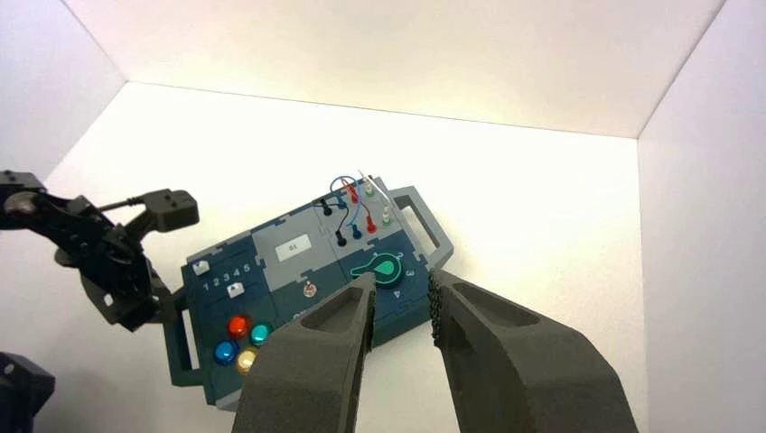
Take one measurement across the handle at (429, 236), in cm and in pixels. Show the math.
Physical size ≈ 12.6 cm
Opposite edges: (404, 188), (443, 264)
Size in the image = sqrt((443 - 404)^2 + (264 - 188)^2) = 85 px
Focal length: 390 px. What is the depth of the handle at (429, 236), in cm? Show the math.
Depth = focal length * physical size / size in the image = 390 * 12.6 / 85 = 57.8 cm
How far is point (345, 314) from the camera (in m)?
0.10
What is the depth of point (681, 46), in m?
0.54
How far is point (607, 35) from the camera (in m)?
0.56
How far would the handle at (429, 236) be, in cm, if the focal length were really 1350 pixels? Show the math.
Depth = focal length * physical size / size in the image = 1350 * 12.6 / 85 = 200.1 cm
